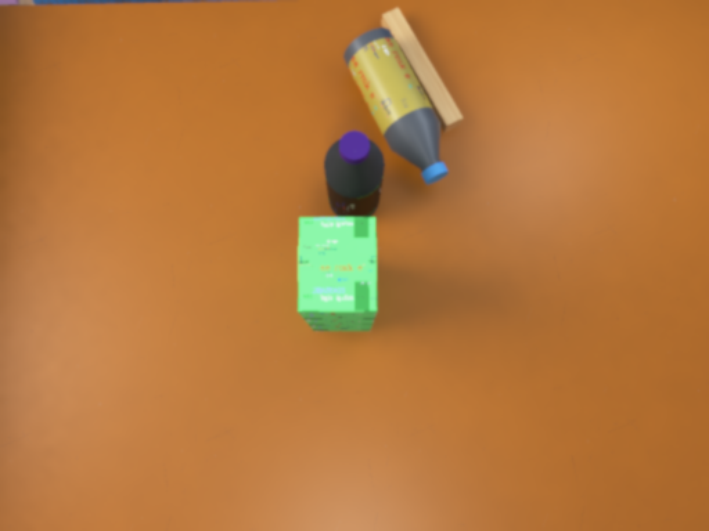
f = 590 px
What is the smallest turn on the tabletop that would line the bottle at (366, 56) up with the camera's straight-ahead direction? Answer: Approx. 26 deg.
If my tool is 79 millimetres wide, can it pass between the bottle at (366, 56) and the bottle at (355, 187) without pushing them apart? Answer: No.
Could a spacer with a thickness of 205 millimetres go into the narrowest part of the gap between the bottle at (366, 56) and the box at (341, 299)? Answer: No.
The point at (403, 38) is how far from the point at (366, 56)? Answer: Approx. 82 millimetres.
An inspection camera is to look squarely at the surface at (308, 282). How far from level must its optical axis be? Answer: Approx. 90 deg.
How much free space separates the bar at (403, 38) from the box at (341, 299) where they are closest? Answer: Approx. 198 millimetres.
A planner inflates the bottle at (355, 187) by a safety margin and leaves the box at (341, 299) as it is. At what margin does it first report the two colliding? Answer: Approx. 52 millimetres.
